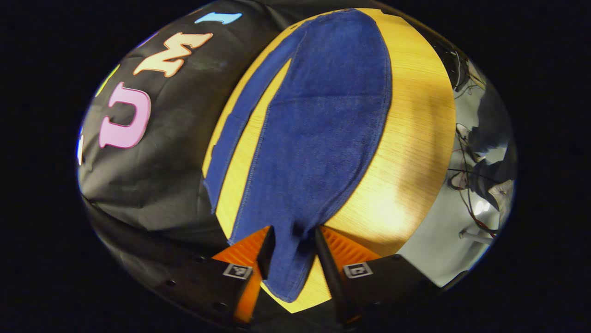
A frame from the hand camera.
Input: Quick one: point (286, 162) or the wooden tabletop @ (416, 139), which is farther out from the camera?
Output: It's point (286, 162).
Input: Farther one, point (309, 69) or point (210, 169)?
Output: Point (210, 169) is further.
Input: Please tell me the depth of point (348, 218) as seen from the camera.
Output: Around 12.0 centimetres.
